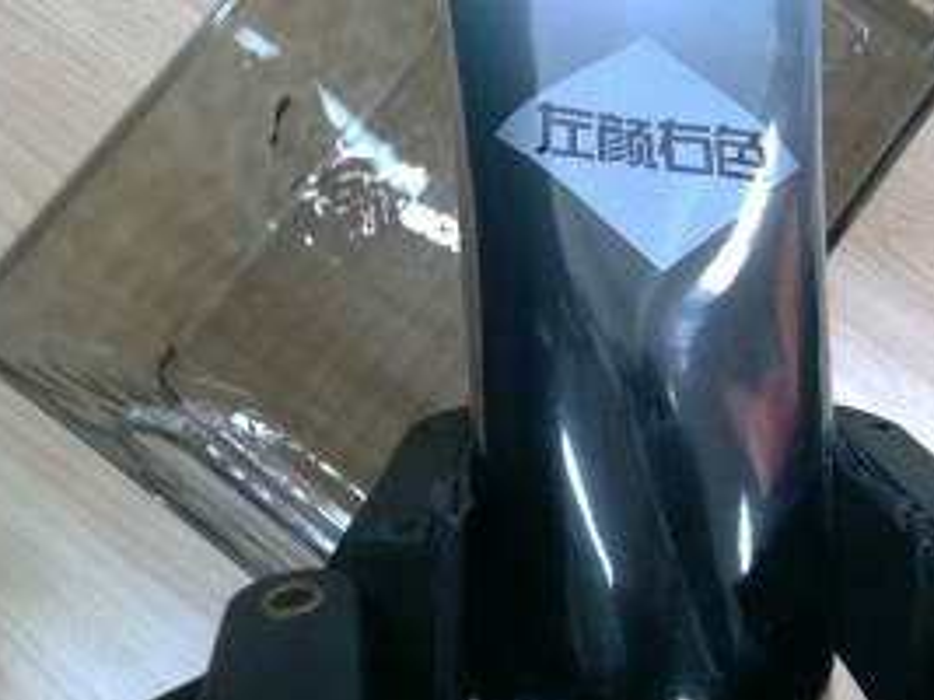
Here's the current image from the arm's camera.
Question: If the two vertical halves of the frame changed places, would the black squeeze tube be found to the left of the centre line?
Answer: Yes

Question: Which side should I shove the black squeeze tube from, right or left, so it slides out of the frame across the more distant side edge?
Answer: Right

